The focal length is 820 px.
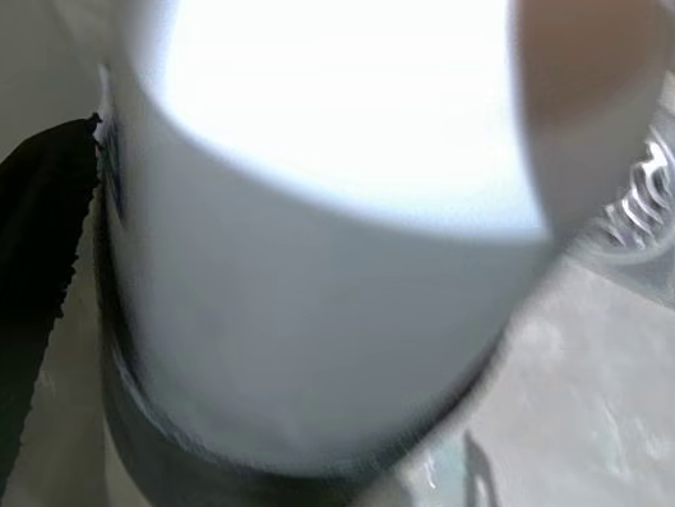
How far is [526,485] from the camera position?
266 mm

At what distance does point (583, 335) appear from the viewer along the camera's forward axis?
0.292 metres

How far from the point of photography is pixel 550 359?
0.286 metres

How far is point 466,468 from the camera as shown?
26.4cm

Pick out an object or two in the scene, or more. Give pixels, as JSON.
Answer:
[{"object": "floor drain", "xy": [643, 204]}, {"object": "white cleaner bottle", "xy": [320, 119]}]

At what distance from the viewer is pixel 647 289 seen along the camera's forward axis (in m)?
0.306

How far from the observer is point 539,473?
26.8cm
